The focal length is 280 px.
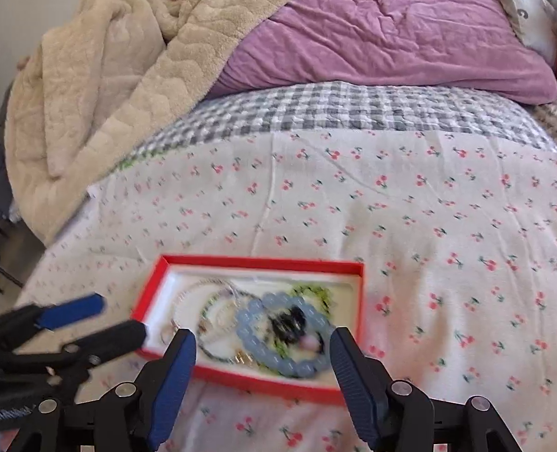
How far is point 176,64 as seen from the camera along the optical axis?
0.537 metres

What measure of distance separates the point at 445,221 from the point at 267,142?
23.2 centimetres

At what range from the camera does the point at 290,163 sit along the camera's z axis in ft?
1.124

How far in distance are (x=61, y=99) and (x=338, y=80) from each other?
2.171 ft

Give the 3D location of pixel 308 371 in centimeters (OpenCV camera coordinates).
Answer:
(2.0, 9.0, 16.0)

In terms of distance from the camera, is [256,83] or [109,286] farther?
[256,83]

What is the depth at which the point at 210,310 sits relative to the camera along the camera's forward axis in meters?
0.215

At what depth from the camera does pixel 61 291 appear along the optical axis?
348 mm

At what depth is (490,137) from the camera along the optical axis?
0.278 meters

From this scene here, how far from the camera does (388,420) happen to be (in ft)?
0.195

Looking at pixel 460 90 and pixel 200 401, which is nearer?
pixel 200 401

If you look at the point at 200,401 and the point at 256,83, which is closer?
the point at 200,401

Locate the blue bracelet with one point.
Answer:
(251, 331)

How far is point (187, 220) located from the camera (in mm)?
343

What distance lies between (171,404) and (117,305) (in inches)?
10.15

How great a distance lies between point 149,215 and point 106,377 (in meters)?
0.221

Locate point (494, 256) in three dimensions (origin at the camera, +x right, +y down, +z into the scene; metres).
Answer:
(0.198, 0.020, 0.203)

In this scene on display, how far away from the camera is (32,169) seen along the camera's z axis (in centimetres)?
60.3
